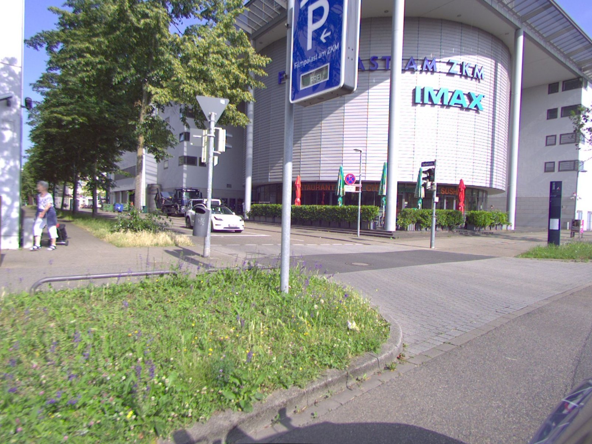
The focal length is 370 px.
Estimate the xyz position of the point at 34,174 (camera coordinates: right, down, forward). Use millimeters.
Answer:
(-36563, -6351, 49617)

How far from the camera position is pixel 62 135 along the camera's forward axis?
22636 mm

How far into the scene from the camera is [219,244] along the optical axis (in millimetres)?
12489

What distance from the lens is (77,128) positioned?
65.5 feet

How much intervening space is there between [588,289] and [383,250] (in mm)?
6351

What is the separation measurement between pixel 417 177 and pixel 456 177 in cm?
338

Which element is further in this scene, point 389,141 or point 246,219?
point 246,219

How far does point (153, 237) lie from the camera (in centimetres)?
1135

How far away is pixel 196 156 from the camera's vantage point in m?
46.8

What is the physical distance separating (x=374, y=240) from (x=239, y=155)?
3616cm

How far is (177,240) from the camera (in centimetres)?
1141

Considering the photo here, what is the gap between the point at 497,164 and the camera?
32.9 metres

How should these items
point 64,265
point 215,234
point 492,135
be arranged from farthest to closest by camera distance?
point 492,135 → point 215,234 → point 64,265

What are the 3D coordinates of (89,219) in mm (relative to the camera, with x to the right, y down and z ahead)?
(-10732, -112, 18607)

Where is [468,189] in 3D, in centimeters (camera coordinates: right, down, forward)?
(1550, -285, 3386)

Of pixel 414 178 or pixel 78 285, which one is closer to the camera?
pixel 78 285

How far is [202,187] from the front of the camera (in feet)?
156

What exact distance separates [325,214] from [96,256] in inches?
689

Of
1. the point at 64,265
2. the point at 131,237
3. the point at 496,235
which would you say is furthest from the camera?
the point at 496,235

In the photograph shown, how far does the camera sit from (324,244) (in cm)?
1511

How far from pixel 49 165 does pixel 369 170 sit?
35513mm

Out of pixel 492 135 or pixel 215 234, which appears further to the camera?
pixel 492 135

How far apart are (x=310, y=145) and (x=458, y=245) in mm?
17228
